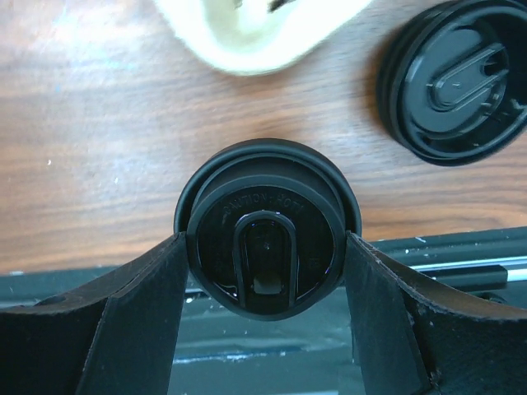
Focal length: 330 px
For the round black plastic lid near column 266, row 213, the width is 7.8 centimeters.
